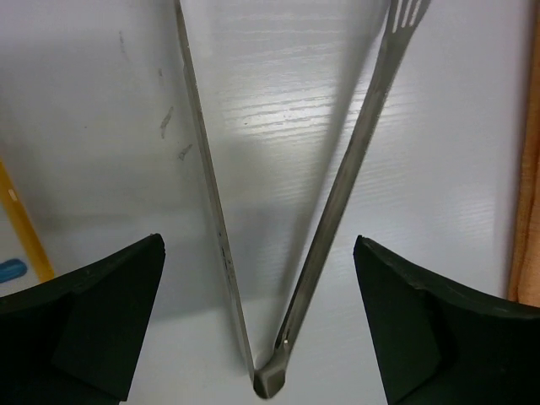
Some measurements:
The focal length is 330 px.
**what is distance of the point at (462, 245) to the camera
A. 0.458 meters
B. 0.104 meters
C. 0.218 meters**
C. 0.218 meters

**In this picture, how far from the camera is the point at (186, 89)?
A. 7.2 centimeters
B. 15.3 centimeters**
B. 15.3 centimeters

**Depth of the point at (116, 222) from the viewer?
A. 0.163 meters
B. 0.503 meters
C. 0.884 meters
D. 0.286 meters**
A. 0.163 meters

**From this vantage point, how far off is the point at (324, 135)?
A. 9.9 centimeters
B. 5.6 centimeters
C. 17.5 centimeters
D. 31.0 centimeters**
C. 17.5 centimeters

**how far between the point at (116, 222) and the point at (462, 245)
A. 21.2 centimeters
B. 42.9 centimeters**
A. 21.2 centimeters

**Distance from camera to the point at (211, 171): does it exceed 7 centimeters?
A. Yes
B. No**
A. Yes

